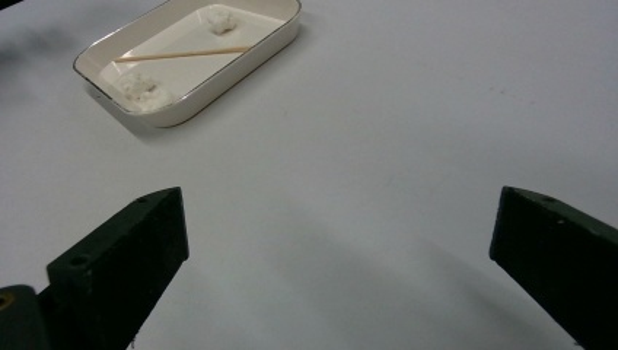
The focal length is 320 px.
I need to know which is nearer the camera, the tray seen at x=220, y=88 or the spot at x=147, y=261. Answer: The spot at x=147, y=261 is nearer.
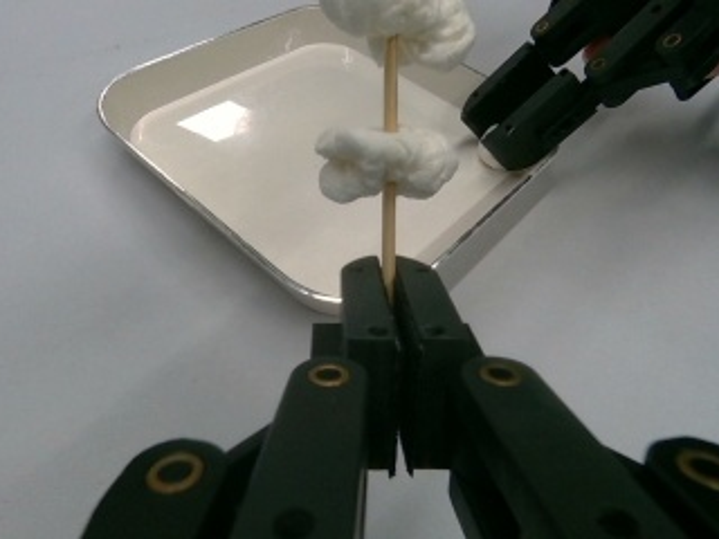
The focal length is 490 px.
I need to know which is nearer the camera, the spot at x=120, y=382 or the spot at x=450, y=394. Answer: The spot at x=450, y=394 is nearer.
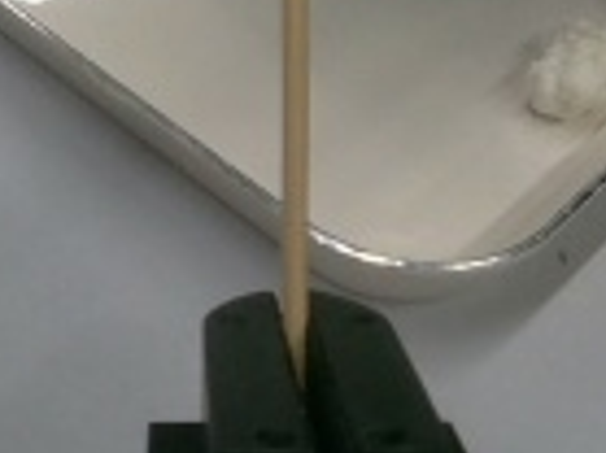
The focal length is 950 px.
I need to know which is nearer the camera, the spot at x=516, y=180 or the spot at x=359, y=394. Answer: The spot at x=359, y=394 is nearer.
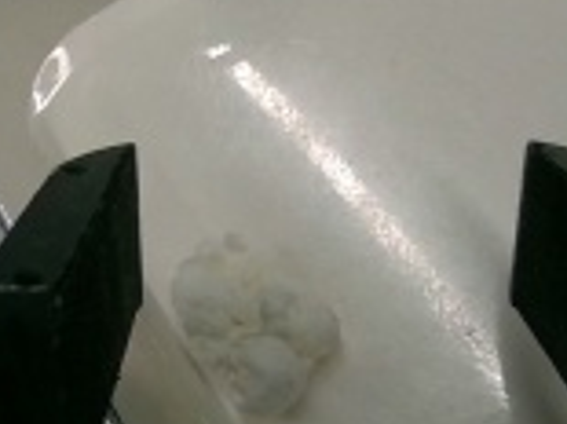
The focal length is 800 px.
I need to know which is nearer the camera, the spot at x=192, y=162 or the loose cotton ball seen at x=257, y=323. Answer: The loose cotton ball seen at x=257, y=323 is nearer.
